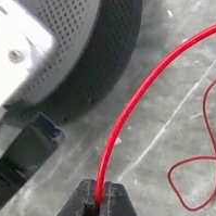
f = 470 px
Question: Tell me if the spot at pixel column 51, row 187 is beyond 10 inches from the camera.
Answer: yep

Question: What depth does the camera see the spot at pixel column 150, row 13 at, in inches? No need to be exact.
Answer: 15 inches

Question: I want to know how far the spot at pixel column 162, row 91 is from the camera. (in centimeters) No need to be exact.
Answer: 37 centimeters

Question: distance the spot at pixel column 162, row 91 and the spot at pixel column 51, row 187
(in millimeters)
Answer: 129 millimeters

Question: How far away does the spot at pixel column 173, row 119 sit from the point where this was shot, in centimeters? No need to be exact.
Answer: 36 centimeters

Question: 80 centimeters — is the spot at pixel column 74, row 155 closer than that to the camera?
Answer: yep

